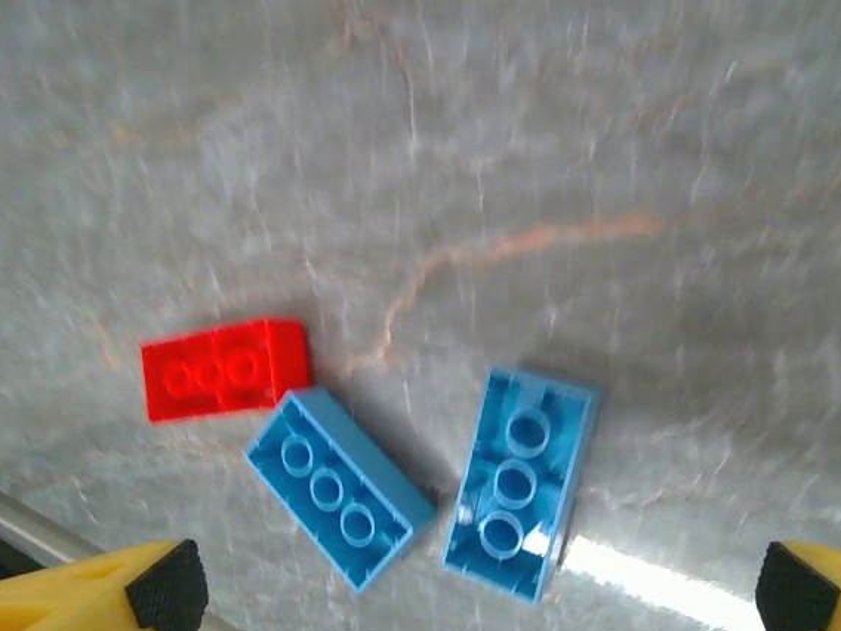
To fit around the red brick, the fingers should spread 0.032 m.
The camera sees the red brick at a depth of 0.211 m.
